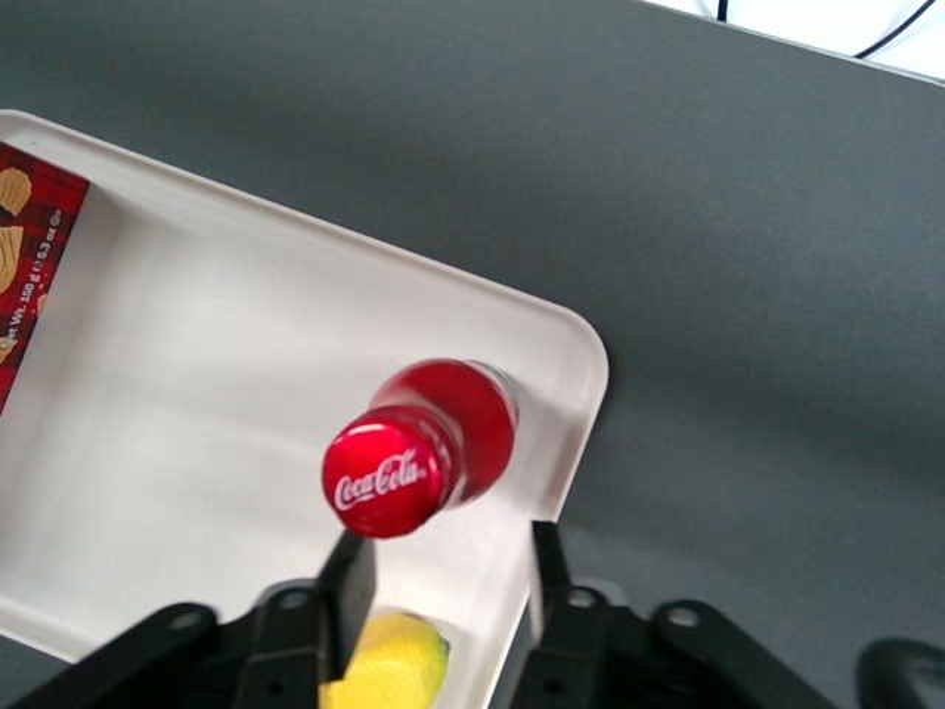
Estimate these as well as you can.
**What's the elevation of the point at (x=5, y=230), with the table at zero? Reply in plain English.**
The point at (x=5, y=230) is 4.0cm above the table.

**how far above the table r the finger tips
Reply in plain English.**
The tool tip's height over the table is 15.0cm.

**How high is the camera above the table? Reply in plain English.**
The lens's height over the table is 30.5cm.

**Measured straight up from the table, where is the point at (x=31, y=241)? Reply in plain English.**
Measured up from the table, the point at (x=31, y=241) is at 2.4cm.

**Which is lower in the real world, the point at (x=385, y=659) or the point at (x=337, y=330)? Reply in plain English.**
Of the point at (x=385, y=659) and the point at (x=337, y=330), the point at (x=337, y=330) is lower.

